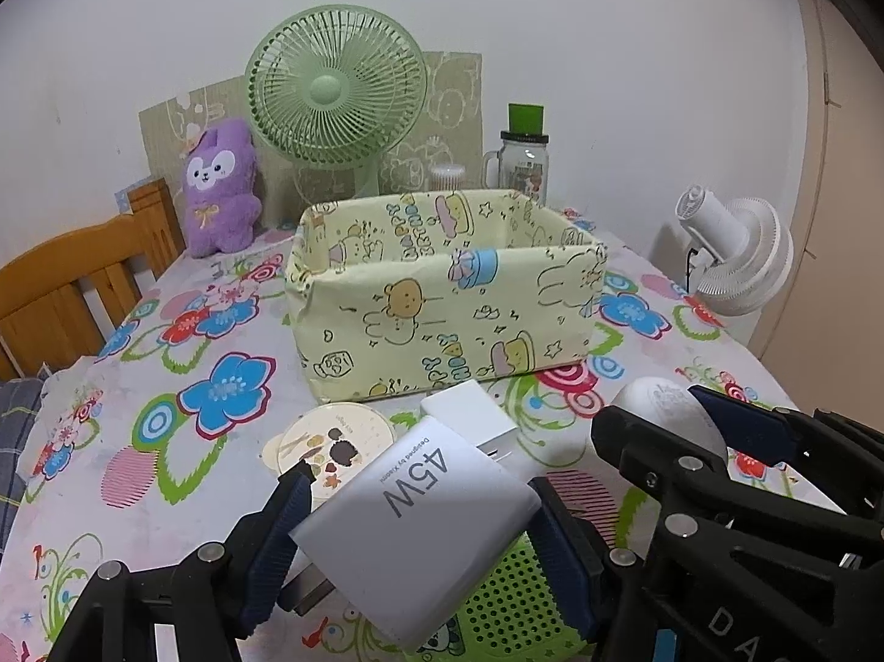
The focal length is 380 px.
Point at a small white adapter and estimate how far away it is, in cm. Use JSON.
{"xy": [469, 414], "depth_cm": 20.7}
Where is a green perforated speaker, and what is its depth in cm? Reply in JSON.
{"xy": [502, 626], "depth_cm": 13.4}
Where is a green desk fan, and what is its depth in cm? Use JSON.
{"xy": [337, 94], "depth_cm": 31.0}
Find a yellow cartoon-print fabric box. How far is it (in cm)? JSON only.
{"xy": [447, 295], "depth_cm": 20.0}
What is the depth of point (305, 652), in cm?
13.4
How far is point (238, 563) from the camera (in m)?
0.071
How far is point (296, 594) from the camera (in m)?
0.097
